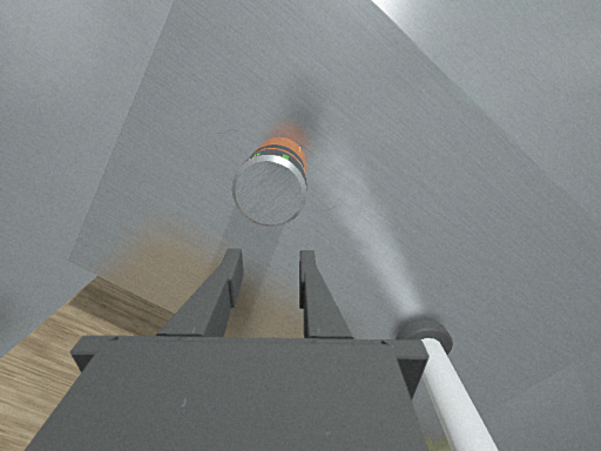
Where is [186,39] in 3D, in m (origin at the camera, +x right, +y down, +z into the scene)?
(-0.123, -0.200, 0.288)

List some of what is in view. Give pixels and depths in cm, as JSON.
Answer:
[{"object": "can", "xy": [271, 183], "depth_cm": 22.9}]

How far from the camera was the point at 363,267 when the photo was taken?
1.343ft

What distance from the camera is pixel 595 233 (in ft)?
1.244

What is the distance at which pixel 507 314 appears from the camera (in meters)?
0.445

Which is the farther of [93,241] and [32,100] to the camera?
[32,100]

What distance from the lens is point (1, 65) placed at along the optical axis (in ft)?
2.735

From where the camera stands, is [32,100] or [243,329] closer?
[243,329]

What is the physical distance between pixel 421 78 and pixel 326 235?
22.2cm

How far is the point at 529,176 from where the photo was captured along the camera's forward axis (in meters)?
0.346

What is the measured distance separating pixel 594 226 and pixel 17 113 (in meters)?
1.497

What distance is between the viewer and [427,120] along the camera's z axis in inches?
12.56

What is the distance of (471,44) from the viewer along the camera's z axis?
0.792m

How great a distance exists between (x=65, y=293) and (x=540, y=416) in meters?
2.607

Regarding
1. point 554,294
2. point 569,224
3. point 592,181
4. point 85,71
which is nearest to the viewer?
point 569,224

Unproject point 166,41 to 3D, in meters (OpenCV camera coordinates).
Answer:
(-0.145, -0.198, 0.289)

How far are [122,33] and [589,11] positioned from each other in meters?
1.341

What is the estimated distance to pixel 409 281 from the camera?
419mm
